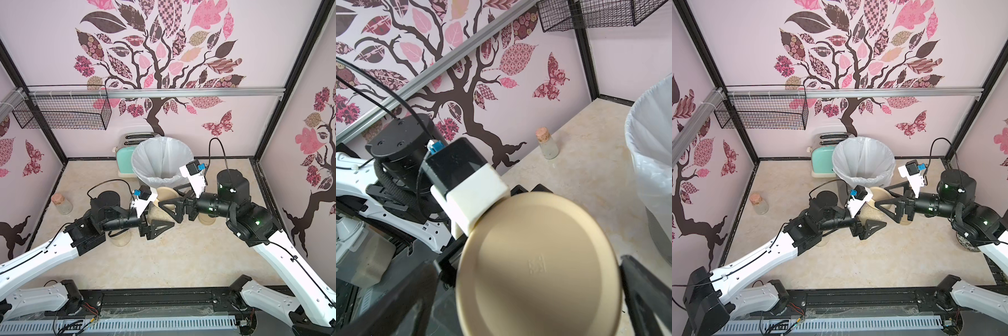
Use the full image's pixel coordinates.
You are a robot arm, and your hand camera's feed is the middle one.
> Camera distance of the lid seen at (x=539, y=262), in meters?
0.094 meters
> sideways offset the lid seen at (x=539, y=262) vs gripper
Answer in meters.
Right 0.005 meters
